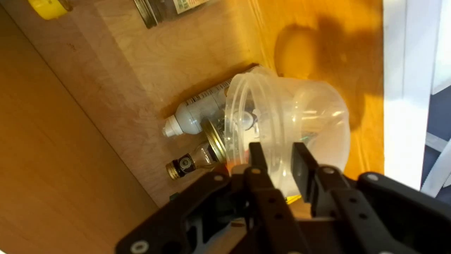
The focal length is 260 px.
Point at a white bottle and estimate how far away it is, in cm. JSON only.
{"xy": [202, 106], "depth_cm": 39.6}
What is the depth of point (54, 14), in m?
0.23
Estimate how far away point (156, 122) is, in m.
0.45
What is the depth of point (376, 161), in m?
0.26
